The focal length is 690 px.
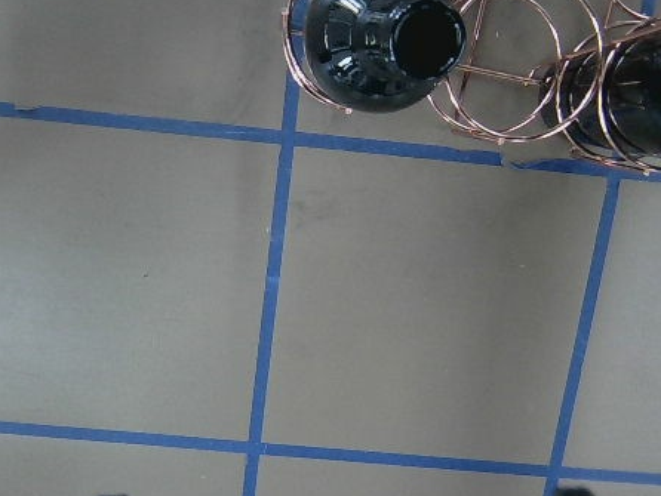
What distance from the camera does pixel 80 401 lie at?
0.51 metres

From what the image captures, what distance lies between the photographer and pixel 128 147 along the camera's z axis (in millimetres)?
476

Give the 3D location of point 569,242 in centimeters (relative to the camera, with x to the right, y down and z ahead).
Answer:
(17.5, -0.4, 51.9)

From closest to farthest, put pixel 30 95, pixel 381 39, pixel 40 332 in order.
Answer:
pixel 381 39 < pixel 30 95 < pixel 40 332

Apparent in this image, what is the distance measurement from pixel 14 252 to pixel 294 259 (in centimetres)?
20.3

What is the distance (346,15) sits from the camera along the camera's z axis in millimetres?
307

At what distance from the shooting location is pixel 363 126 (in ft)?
1.60

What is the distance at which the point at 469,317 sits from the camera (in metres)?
0.52

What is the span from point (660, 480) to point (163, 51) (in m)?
0.51

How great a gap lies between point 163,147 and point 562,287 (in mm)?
310

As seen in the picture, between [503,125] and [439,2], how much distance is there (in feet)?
0.93

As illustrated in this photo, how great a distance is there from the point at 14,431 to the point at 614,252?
47.1 cm

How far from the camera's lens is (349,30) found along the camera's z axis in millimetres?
303

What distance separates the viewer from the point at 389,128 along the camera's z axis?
0.49 meters

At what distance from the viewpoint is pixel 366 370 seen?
1.724 feet

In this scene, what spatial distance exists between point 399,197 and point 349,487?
9.16 inches

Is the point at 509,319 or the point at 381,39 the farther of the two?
the point at 509,319

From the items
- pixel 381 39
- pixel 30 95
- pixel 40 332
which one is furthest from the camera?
pixel 40 332

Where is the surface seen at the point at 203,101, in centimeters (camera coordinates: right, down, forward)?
(-8.8, -10.2, 47.4)

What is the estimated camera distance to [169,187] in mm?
484

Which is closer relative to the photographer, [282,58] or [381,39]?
[381,39]

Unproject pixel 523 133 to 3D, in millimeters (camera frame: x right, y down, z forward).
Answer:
(136, -81, 498)

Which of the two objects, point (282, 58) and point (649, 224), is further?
point (649, 224)
